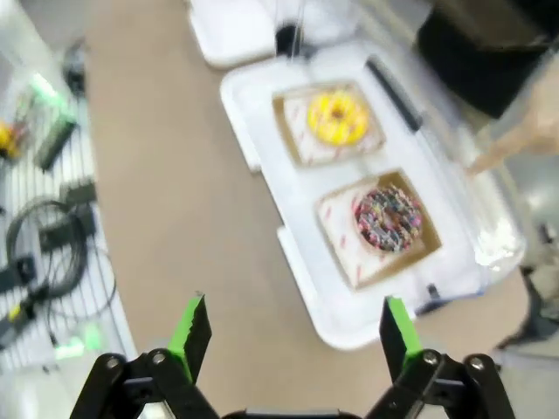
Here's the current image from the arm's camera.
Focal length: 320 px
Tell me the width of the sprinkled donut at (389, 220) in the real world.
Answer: 8.8 cm.
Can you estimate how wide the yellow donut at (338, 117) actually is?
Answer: 9.2 cm.
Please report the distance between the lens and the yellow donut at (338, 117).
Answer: 45.6 cm.
